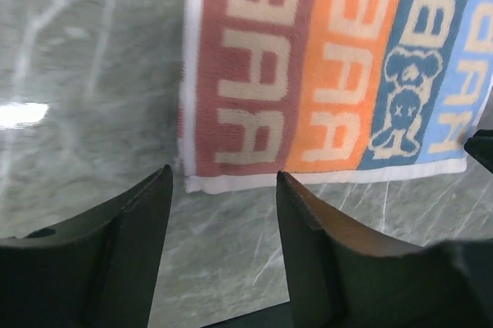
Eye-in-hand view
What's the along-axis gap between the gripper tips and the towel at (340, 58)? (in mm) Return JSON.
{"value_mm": 81}
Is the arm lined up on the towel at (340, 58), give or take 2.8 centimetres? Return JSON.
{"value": false}
